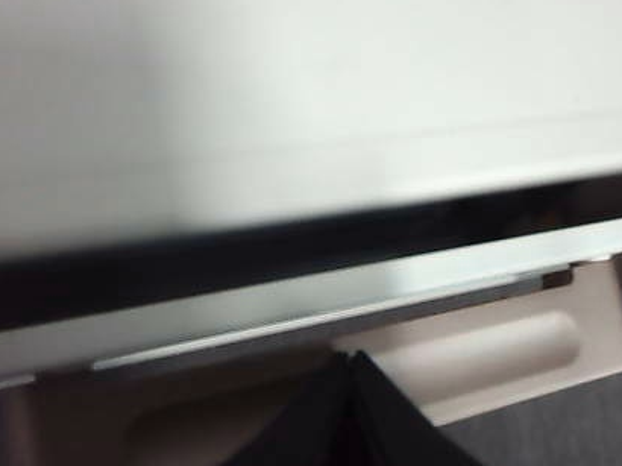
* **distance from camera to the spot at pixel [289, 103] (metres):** 0.124
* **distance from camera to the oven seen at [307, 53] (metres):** 0.126
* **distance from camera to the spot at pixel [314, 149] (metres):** 0.124
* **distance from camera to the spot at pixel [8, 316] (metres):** 0.128
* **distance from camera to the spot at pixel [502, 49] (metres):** 0.136
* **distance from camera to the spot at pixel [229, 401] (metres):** 0.142
